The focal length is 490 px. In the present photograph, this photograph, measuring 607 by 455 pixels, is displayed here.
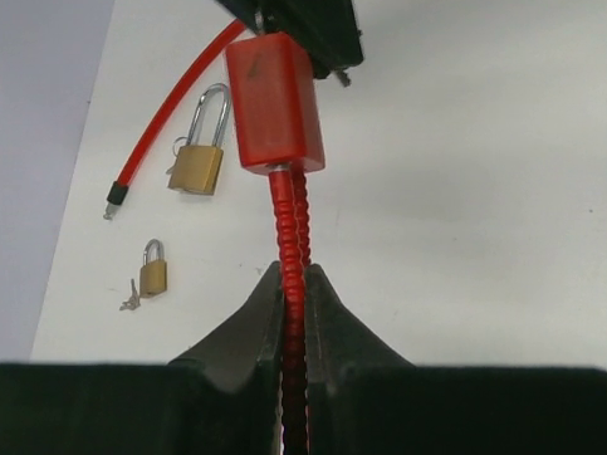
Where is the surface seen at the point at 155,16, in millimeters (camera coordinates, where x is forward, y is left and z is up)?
(631, 195, 276)

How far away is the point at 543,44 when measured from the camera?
280 mm

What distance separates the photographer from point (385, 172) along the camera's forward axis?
0.340 m

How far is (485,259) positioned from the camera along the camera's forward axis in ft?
0.922

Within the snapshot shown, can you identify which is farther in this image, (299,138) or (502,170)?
(502,170)

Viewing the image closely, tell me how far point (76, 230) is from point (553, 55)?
1.975 ft

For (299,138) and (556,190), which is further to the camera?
(556,190)

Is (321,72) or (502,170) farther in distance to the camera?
(502,170)

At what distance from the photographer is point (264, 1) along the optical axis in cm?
12.8

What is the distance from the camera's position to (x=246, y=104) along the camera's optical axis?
0.115 metres

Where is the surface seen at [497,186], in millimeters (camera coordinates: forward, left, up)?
(284, -113, 24)

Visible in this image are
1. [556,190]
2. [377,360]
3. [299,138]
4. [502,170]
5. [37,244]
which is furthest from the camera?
[37,244]

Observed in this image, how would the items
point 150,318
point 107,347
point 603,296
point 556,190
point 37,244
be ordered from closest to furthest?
point 603,296
point 556,190
point 150,318
point 107,347
point 37,244

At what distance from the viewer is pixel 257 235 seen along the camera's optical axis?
0.415 metres

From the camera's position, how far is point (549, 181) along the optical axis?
0.265 metres

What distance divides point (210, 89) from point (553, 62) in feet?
1.093

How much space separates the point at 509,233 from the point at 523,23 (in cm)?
13.0

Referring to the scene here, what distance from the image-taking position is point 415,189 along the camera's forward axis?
32.1 cm

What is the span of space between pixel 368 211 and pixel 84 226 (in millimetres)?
450

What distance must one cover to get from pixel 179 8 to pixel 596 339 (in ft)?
1.857

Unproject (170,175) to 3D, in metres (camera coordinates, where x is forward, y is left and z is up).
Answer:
(0.528, 0.144, 0.057)

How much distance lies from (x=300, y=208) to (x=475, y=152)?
0.684ft

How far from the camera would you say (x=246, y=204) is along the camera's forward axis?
432mm
